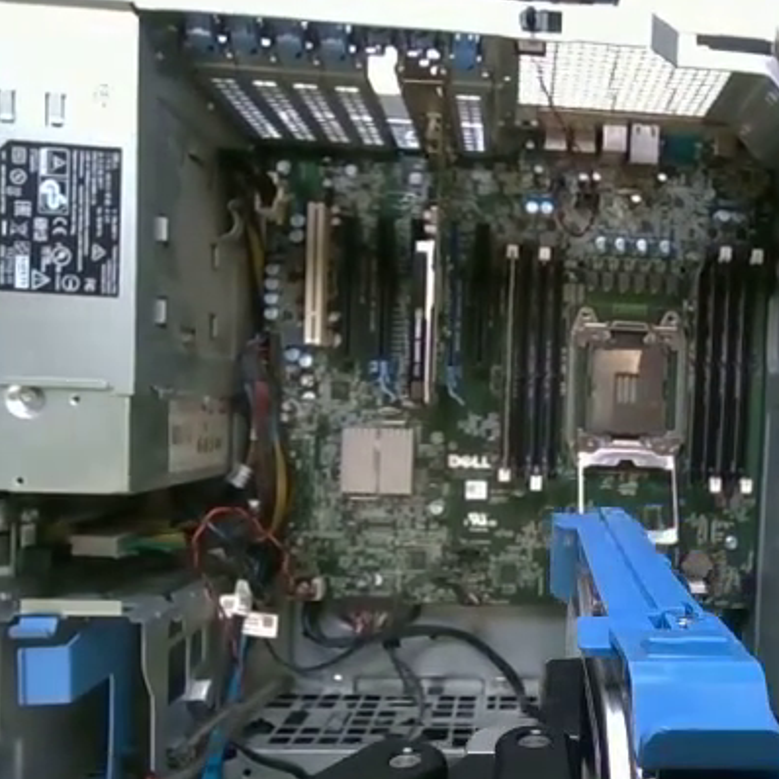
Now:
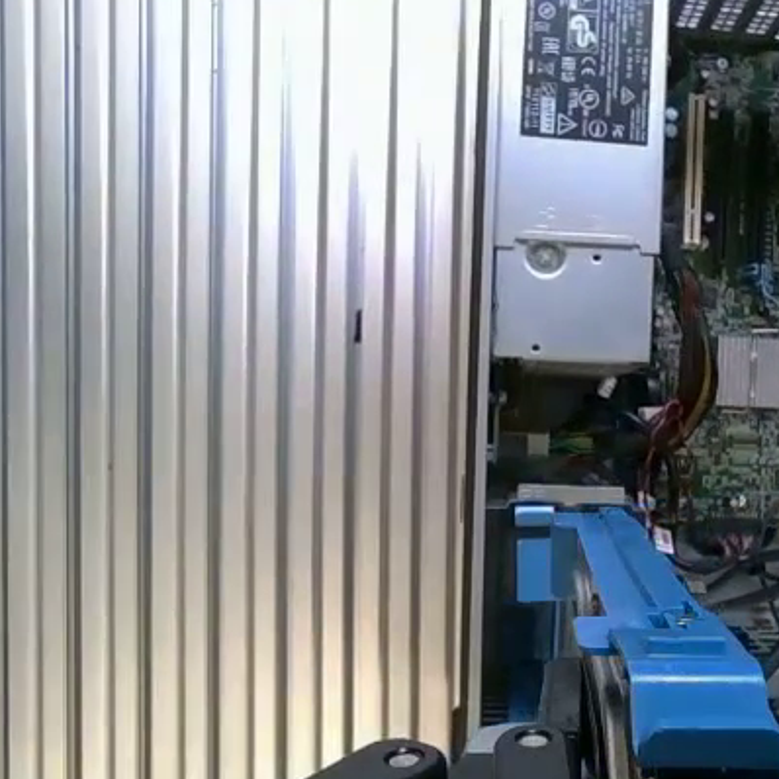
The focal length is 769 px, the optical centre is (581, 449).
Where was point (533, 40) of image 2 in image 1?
[5, 203]
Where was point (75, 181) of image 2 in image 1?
out of view
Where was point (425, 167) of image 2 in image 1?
hidden
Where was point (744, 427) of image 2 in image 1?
[379, 511]
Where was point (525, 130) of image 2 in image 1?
[0, 285]
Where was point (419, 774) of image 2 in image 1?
on the gripper
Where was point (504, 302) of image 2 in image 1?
out of view
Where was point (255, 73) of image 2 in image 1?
out of view
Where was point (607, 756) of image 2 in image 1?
on the gripper
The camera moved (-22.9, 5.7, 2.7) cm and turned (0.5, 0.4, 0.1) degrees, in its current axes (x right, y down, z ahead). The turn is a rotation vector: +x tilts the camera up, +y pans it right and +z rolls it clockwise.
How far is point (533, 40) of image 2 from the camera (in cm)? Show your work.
Same point in image 1: (5, 203)
Lens distortion: too large to triangulate
Depth ≈ 29.5 cm
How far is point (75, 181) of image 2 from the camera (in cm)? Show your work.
Same point in image 1: out of view, so can't triangulate
Depth ≈ 44.2 cm
